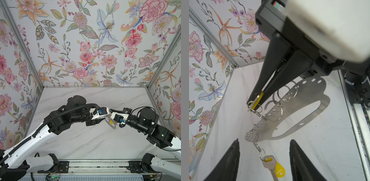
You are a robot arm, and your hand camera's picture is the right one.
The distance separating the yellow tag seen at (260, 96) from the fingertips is 0.04 m.
